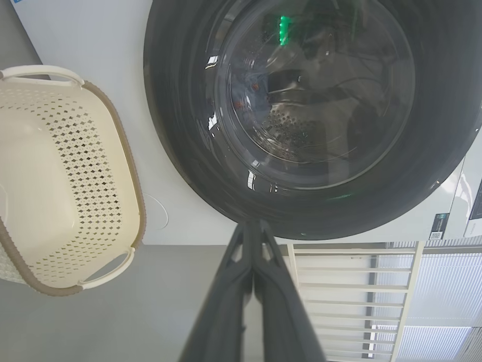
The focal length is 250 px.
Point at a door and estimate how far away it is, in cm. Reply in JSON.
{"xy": [177, 104], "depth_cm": 39.3}
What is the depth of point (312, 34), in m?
0.372
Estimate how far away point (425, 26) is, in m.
0.311
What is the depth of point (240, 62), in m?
0.402
